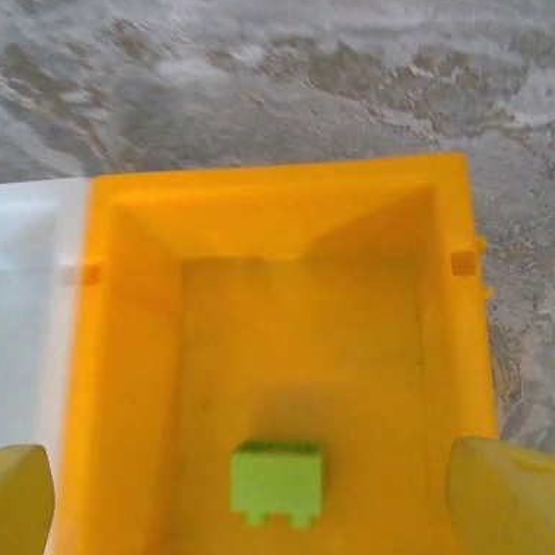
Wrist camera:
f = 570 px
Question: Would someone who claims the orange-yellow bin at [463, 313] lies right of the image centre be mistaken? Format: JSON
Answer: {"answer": "no"}

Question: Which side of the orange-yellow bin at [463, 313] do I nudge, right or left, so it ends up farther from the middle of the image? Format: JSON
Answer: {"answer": "left"}

